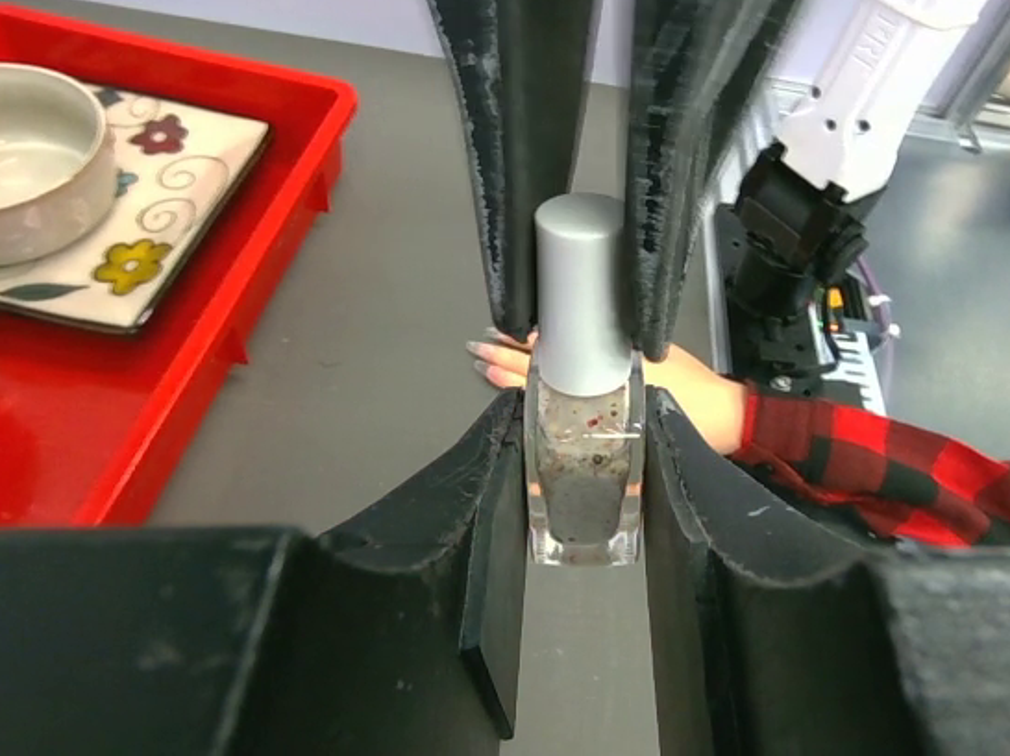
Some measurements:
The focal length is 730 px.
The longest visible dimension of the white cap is 33mm.
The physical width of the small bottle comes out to 19mm.
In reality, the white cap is 13mm wide.
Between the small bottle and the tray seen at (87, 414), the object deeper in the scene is the tray.
